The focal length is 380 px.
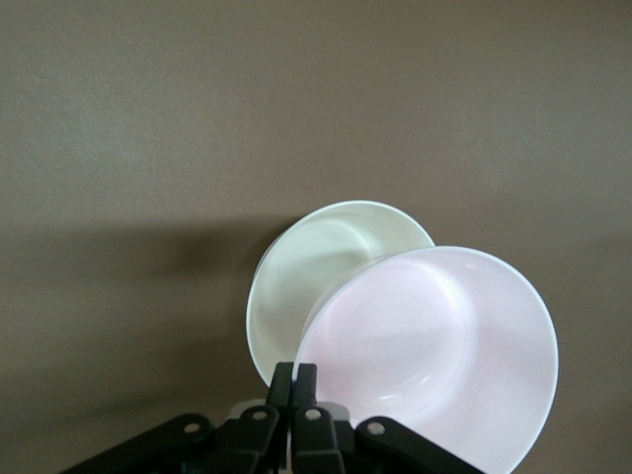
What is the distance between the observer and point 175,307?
0.215 m

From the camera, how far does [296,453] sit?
9.2 centimetres

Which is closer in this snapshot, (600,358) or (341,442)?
(341,442)

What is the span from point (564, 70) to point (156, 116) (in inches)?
12.01

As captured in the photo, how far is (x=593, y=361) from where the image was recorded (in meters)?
0.370

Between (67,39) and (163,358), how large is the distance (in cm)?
16.9

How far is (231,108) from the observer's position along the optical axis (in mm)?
211

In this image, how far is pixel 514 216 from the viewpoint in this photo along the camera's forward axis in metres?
0.302

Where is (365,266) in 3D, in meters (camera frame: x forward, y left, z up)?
(0.164, -0.020, -0.011)

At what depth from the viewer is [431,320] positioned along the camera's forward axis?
191 millimetres

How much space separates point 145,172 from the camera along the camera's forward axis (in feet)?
0.655

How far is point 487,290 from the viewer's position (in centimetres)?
17.8

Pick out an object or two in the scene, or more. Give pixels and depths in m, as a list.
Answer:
- white bowl (301,282): 0.240 m

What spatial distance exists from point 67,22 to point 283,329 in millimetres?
195

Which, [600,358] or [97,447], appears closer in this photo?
[97,447]

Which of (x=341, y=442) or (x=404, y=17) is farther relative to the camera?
(x=404, y=17)

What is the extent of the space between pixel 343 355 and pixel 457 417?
63 mm

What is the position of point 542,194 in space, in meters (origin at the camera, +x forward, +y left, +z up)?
(0.310, -0.183, 0.039)
